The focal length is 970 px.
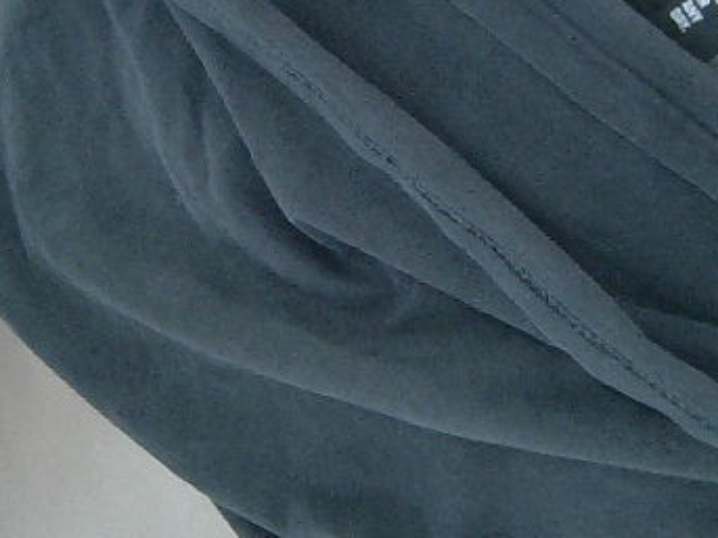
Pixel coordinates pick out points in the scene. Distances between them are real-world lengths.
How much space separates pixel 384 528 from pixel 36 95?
0.753 ft

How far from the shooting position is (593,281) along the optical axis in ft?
0.923

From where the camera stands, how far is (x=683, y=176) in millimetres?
267

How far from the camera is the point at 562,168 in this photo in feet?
0.938

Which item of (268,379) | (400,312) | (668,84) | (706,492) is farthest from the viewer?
(268,379)

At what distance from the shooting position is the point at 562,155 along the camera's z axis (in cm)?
28.5

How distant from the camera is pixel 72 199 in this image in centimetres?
41.4

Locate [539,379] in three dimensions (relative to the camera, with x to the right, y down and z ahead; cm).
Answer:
(5.7, 3.5, 30.6)

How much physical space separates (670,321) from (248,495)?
0.200 m

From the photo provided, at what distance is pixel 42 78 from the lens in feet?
1.332

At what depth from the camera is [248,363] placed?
14.50 inches

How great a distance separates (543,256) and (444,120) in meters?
0.055

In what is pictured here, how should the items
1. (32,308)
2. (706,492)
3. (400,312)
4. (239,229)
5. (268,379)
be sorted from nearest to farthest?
1. (706,492)
2. (400,312)
3. (239,229)
4. (268,379)
5. (32,308)

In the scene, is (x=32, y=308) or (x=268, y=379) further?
(x=32, y=308)

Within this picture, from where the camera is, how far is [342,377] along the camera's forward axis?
34.6 centimetres

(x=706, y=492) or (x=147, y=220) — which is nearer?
(x=706, y=492)

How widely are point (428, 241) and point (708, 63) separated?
9.9 centimetres

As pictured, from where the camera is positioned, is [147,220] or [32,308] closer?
[147,220]

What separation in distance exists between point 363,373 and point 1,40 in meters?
0.215

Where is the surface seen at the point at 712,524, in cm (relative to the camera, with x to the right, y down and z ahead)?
(10.9, 7.8, 29.9)

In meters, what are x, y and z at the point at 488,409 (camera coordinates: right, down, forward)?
(0.042, 0.045, 0.316)

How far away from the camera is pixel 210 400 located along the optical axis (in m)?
0.406

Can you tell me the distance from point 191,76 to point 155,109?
0.077 ft
